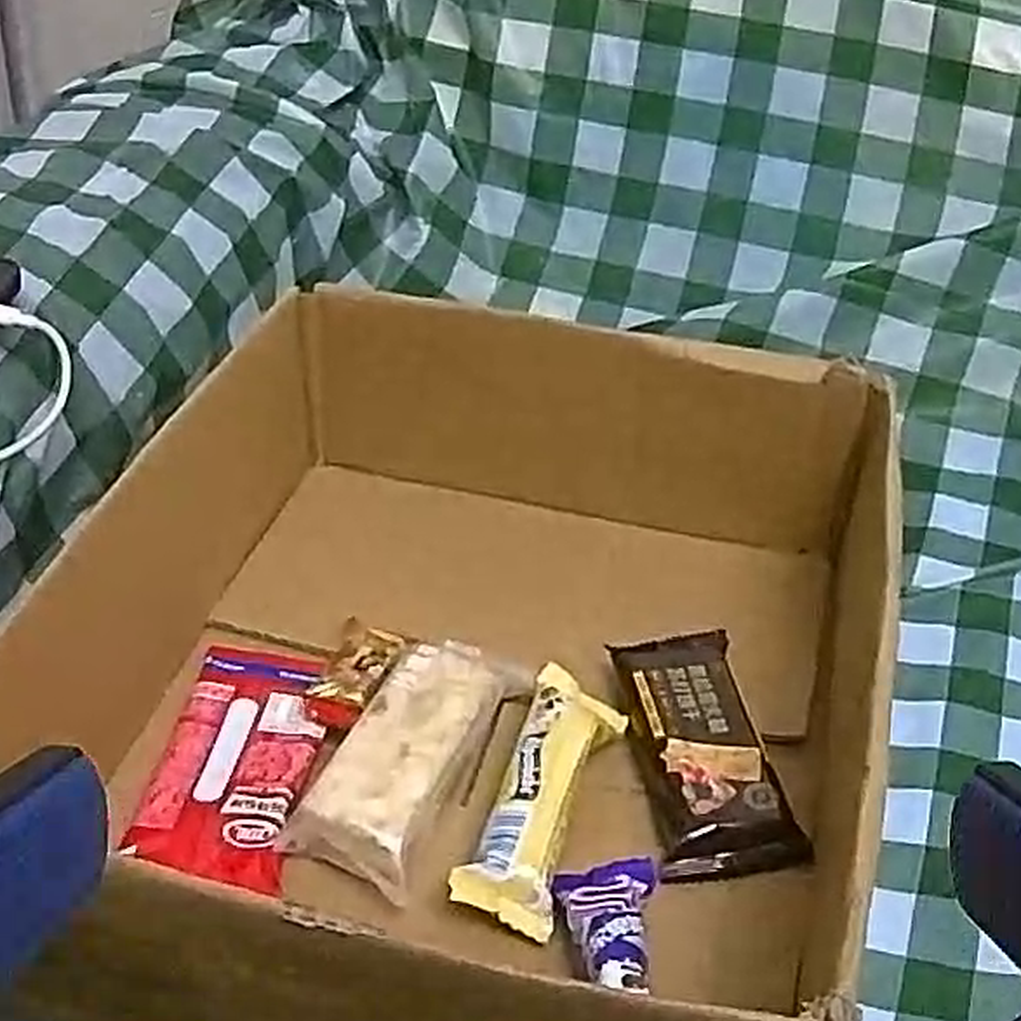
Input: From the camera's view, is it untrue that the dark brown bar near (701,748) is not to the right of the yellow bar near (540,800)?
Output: yes
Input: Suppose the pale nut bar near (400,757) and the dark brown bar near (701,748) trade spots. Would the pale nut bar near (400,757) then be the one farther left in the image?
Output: no
